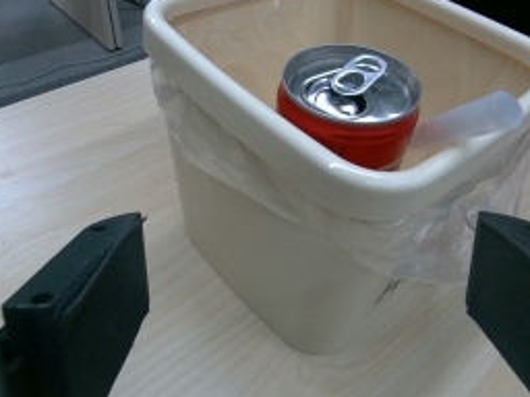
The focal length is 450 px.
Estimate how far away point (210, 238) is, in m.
0.269
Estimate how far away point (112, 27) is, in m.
1.580
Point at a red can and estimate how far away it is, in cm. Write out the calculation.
Location: (350, 89)
Endpoints: (285, 66), (413, 130)
Span in pixels = √((413 − 285)² + (130 − 66)²) = 143 px
Actual span ≈ 5.5 cm
Distance from the camera = focal length × actual span ÷ span in pixels = 450 × 5.5 ÷ 143 = 17.3 cm
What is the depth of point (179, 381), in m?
0.242
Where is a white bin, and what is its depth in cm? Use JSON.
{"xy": [315, 230], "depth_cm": 17.5}
